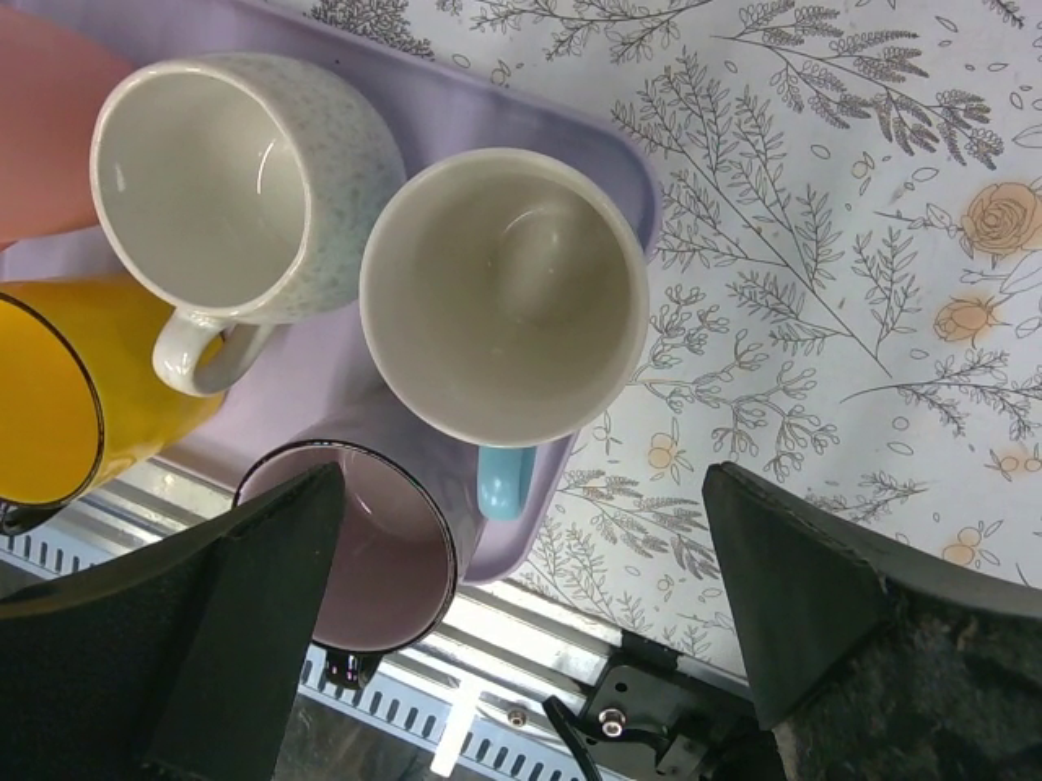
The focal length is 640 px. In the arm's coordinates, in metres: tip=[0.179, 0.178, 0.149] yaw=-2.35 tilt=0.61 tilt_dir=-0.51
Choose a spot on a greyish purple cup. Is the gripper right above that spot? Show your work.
Greyish purple cup: pixel (414, 524)
Spot straight below the gripper: (549, 425)
Error right in the image ≈ -0.075 m
Error up in the image ≈ -0.079 m
Image right, in the arm's axes = (cos(yaw), sin(yaw)) = (cos(-2.35), sin(-2.35)) = (-0.703, -0.711)
Image up, in the arm's axes = (-sin(yaw), cos(yaw)) = (0.711, -0.703)
Move = error right * image right + error up * image up = -0.075 * (-0.703, -0.711) + (-0.079) * (0.711, -0.703) = (-0.003, 0.109) m
New position = tip + move = (0.179, 0.178) + (-0.003, 0.109) = (0.176, 0.287) m
Distance to move = sqrt((-0.003)^2 + 0.109^2) = 0.109 m
Lined up (within 0.02 m)? 0.109 >= 0.02, so no
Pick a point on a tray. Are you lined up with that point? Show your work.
Tray: pixel (443, 113)
Spot straight below the gripper: (549, 425)
Error right in the image ≈ -0.060 m
Error up in the image ≈ 0.099 m
Image right, in the arm's axes = (cos(yaw), sin(yaw)) = (cos(-2.35), sin(-2.35)) = (-0.703, -0.711)
Image up, in the arm's axes = (-sin(yaw), cos(yaw)) = (0.711, -0.703)
Move = error right * image right + error up * image up = -0.060 * (-0.703, -0.711) + 0.099 * (0.711, -0.703) = (0.113, -0.027) m
New position = tip + move = (0.179, 0.178) + (0.113, -0.027) = (0.292, 0.151) m
Distance to move = sqrt(0.113^2 + (-0.027)^2) = 0.116 m
Lined up (within 0.02 m)? 0.116 >= 0.02, so no
